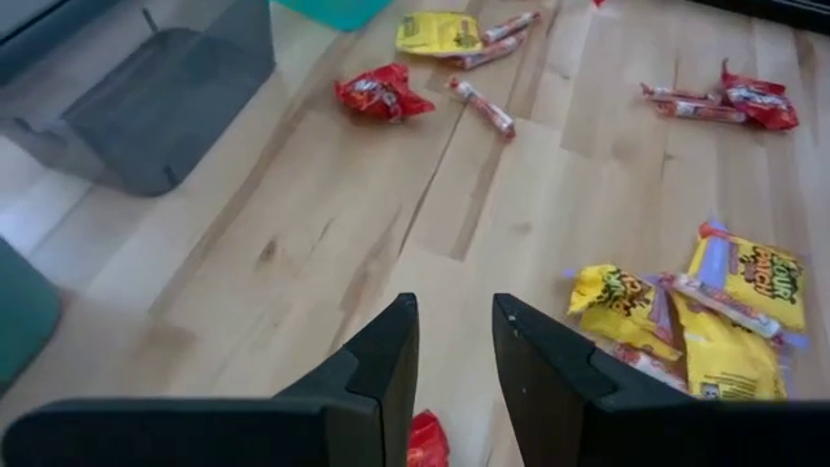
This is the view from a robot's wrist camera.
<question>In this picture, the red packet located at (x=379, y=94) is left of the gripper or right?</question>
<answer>left</answer>
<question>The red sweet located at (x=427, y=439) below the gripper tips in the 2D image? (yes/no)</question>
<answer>yes</answer>
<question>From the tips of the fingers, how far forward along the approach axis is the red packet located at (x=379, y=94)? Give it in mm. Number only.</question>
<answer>260</answer>
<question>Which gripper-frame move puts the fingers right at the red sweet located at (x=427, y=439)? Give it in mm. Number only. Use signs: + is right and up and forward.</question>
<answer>-6, -122, 76</answer>
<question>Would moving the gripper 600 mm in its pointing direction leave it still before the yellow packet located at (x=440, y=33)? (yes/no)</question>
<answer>no</answer>
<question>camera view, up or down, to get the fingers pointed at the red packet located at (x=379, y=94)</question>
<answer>up</answer>
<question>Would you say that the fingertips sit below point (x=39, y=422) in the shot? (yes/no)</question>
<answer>no</answer>
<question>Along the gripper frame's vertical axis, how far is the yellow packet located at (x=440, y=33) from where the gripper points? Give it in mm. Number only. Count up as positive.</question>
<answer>103</answer>
